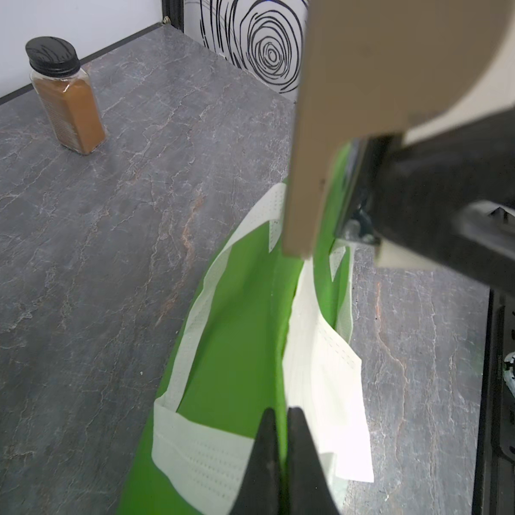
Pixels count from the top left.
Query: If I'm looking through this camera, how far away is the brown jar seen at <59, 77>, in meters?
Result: 0.292 m
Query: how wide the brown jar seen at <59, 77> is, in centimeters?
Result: 5.4 cm
